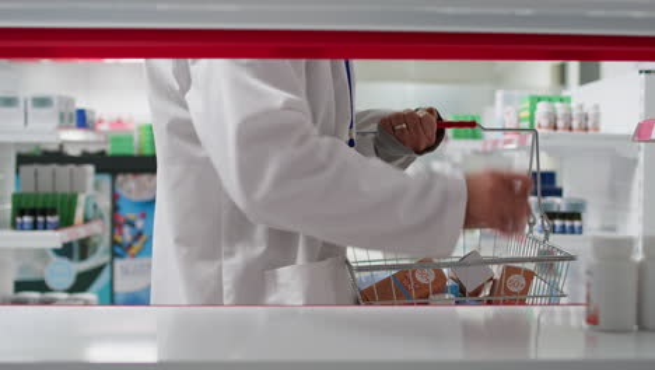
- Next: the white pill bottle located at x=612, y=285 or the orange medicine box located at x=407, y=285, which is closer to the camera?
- The white pill bottle is closer to the camera.
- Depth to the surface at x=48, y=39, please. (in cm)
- It's roughly 123.3 cm from the lens.
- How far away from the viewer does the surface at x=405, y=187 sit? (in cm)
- Approximately 144.7 cm.
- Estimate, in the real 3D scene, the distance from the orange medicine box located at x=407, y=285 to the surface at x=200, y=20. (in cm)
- They're about 64.0 cm apart.
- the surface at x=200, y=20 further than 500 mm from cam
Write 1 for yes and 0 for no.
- 1
